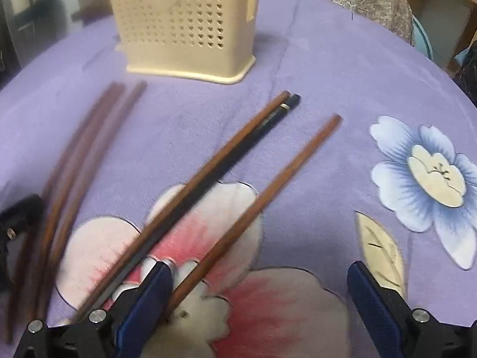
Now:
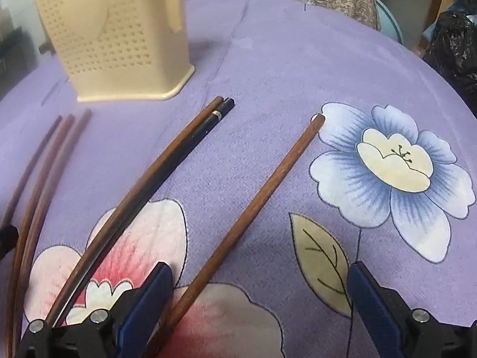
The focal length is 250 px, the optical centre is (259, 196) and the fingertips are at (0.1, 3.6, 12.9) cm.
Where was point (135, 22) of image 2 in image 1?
[216, 2]
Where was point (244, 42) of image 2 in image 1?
[301, 42]
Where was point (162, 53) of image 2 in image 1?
[235, 38]
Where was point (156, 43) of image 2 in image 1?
[232, 27]
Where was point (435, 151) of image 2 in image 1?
[468, 173]
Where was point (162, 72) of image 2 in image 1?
[232, 57]
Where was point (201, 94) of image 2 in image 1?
[267, 85]
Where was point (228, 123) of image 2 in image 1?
[295, 118]
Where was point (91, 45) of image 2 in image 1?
[159, 16]
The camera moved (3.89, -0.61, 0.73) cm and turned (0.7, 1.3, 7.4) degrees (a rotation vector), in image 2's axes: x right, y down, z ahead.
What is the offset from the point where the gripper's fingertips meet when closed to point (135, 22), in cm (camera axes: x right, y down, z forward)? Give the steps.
Match in image 1: (216, 2)
Lens distortion: too large to triangulate
Depth by eye: about 13.5 cm
Right of the camera: about -9.3 cm
Down from the camera: about -13.0 cm
From the fingertips = (right, down, depth) - fingertips = (-9.3, -13.0, 13.5) - (0.1, 3.6, 12.9) = (-9.4, -16.6, 0.6) cm
Is that point where the fingertips would close? no
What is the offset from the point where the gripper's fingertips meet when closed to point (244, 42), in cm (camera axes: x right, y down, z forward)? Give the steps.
Match in image 1: (301, 42)
Lens distortion: too large to triangulate
Depth by eye: about 26.2 cm
Right of the camera: about -1.9 cm
Down from the camera: about -18.8 cm
From the fingertips = (right, down, depth) - fingertips = (-1.9, -18.8, 26.2) - (0.1, 3.6, 12.9) = (-2.0, -22.4, 13.3) cm
Is that point where the fingertips would close? no
